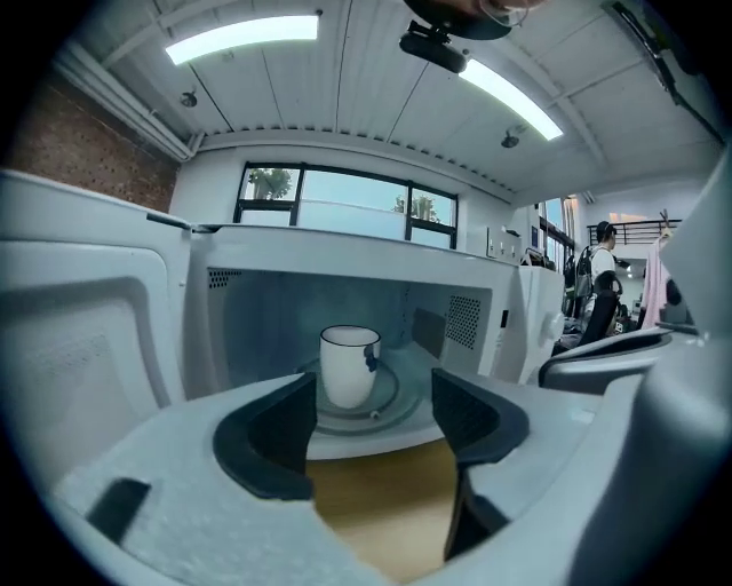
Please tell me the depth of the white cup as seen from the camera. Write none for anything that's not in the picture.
~0.6 feet.
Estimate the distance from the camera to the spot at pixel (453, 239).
~8.6 feet.
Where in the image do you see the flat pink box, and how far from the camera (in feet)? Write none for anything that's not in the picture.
none
